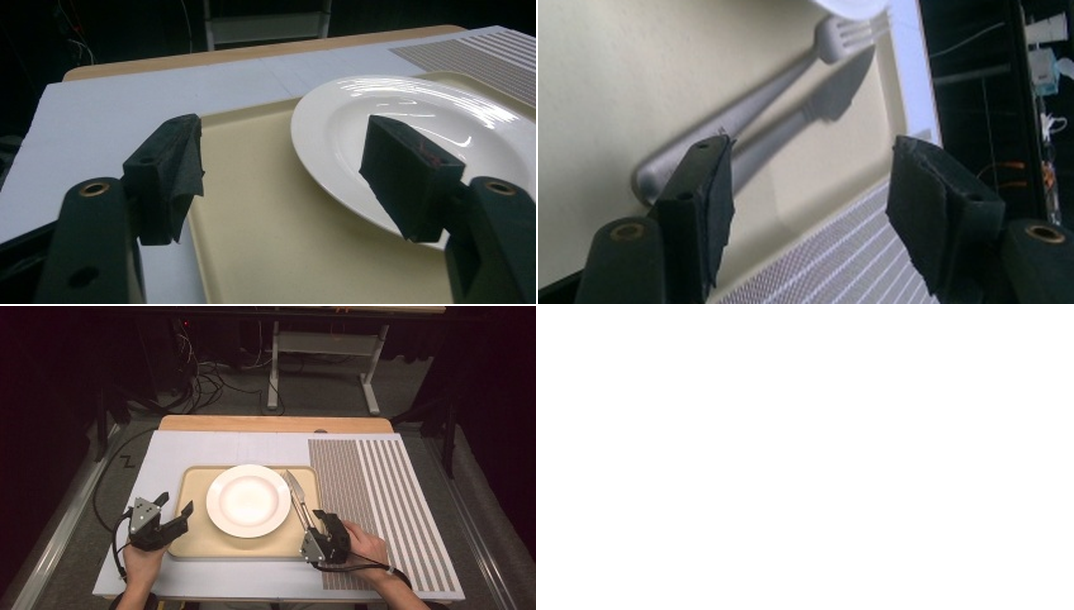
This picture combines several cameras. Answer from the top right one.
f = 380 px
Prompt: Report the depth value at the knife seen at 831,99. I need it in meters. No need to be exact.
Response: Approximately 0.20 meters

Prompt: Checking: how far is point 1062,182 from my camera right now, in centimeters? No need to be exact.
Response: Approximately 156 centimeters

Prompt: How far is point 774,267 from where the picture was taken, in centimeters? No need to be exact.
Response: Approximately 16 centimeters

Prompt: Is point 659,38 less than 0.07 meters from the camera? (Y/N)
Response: N

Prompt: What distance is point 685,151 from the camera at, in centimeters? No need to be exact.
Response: Approximately 12 centimeters

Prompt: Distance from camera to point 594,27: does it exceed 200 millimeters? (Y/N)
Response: N

